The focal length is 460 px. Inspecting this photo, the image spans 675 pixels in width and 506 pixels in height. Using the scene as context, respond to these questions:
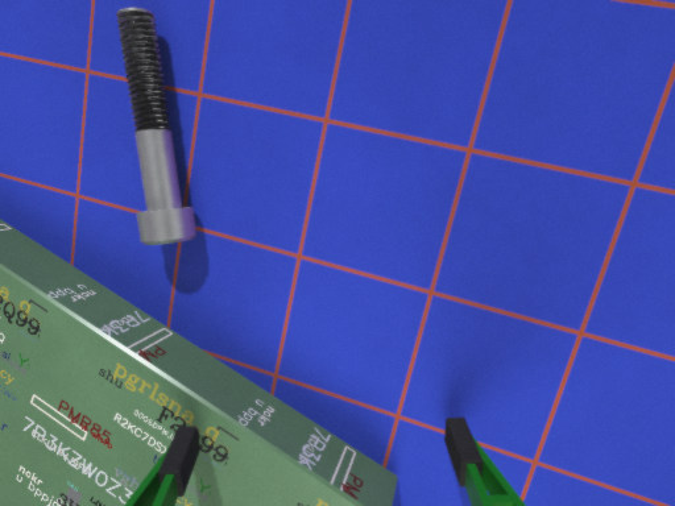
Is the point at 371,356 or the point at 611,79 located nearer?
the point at 611,79

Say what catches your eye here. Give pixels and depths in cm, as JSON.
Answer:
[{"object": "bolt", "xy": [153, 133], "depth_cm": 12.5}, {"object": "box", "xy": [129, 402], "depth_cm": 13.3}]

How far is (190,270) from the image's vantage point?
5.65 inches

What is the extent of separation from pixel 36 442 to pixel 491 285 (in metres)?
0.146

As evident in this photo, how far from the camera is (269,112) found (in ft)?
0.421

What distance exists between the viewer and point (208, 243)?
0.140 meters

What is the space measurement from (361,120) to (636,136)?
0.214 feet

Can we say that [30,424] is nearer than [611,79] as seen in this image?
No

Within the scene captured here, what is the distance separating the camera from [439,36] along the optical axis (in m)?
0.114

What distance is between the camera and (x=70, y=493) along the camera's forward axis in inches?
5.70

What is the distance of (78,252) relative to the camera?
0.502 feet

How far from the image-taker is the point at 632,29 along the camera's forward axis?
10.4 centimetres

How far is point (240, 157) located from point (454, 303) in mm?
73

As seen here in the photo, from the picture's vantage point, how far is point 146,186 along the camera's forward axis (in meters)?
0.128

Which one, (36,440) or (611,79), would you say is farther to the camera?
(36,440)

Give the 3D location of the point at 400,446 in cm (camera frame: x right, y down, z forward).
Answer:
(1.8, 5.7, 13.6)

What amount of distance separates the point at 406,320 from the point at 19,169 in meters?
0.136

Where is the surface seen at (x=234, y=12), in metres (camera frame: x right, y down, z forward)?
(-0.028, -0.066, 0.126)
